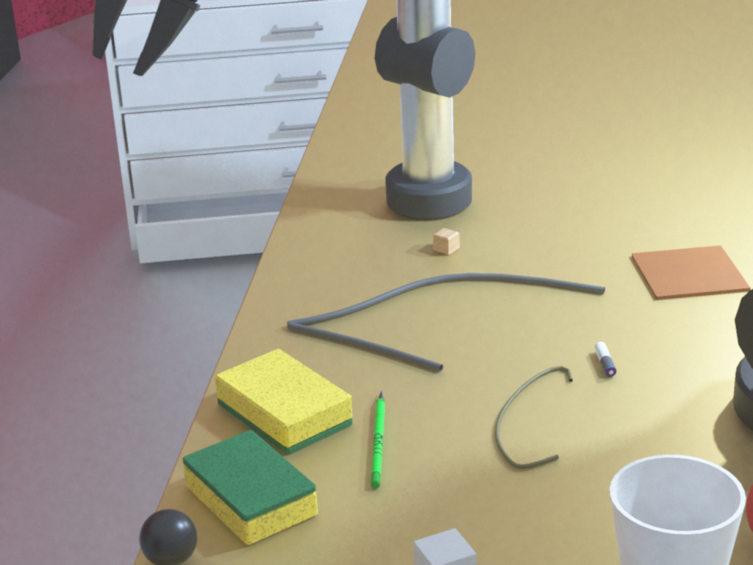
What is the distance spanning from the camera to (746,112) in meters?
1.852

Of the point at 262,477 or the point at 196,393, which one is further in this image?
the point at 196,393

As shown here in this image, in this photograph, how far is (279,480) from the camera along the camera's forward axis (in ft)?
3.832

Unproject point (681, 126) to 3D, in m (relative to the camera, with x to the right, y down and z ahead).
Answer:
(0.365, -0.186, 1.823)

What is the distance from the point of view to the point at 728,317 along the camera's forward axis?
1417mm

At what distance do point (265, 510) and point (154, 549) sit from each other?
88 millimetres

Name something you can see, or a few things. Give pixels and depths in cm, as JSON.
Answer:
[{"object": "pen", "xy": [378, 442], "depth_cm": 124.6}, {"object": "ball", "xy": [168, 538], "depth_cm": 110.2}]

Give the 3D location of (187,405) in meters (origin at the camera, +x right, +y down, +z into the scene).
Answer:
(-0.331, 0.215, 2.658)

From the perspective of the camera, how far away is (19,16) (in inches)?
174.63

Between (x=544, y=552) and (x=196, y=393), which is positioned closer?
(x=544, y=552)

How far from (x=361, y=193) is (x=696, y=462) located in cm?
71.8

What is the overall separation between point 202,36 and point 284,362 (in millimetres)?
1781

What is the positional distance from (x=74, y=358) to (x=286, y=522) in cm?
173.2

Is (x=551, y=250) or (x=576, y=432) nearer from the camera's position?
(x=576, y=432)

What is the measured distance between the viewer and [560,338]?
139.5cm

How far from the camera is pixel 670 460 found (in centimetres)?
105.9

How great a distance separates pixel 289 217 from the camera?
1.647 meters

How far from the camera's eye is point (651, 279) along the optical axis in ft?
4.852
